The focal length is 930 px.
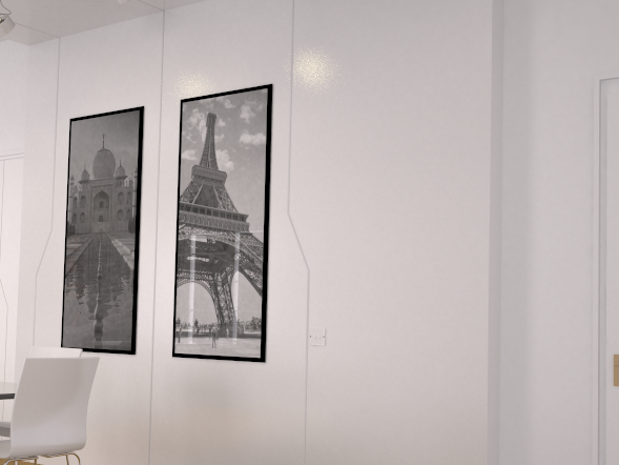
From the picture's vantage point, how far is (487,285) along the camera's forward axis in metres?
5.09

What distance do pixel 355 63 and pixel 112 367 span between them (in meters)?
2.76

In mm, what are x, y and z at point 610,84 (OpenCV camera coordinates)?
(1543, -759, 5006)

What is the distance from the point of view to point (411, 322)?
5.31 metres

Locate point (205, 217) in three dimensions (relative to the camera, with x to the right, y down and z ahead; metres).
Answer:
(-0.70, -0.10, 6.21)

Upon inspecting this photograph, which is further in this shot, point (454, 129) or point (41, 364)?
point (454, 129)

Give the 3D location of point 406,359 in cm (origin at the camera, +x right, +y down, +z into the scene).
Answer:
(54, 72, 531)

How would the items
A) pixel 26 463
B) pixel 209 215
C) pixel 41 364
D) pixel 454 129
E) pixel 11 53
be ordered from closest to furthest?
pixel 41 364
pixel 454 129
pixel 209 215
pixel 26 463
pixel 11 53

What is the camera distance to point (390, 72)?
18.2 ft

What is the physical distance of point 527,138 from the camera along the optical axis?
522cm

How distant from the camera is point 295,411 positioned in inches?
224

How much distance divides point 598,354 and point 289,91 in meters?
2.45

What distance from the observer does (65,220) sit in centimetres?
702

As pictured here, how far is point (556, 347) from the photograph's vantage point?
5.02 metres

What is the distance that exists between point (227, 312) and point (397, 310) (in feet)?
4.04

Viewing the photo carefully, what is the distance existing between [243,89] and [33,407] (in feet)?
8.82

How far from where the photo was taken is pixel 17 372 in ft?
23.6

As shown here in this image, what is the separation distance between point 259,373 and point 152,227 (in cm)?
137

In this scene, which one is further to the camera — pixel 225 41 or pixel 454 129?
pixel 225 41

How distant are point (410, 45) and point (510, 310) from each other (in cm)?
162

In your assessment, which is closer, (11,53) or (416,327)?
(416,327)

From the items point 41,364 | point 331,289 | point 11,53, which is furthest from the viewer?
point 11,53

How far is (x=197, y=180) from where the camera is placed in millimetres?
6284
